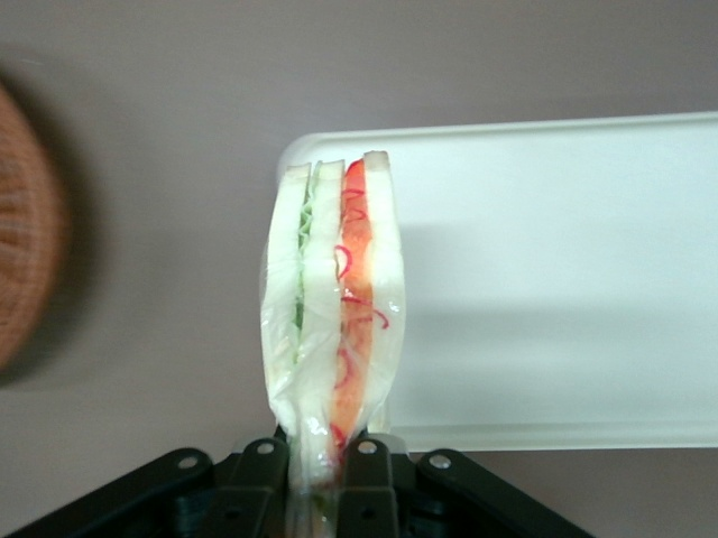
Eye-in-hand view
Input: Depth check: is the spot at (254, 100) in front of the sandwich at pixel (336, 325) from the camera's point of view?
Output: no
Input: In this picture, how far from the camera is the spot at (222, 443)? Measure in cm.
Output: roughly 39.1 cm
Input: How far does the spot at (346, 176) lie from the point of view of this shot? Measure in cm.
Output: roughly 18.7 cm
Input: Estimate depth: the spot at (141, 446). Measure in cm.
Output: roughly 39.5 cm
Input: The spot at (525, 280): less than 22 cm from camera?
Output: no
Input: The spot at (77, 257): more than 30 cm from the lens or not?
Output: yes
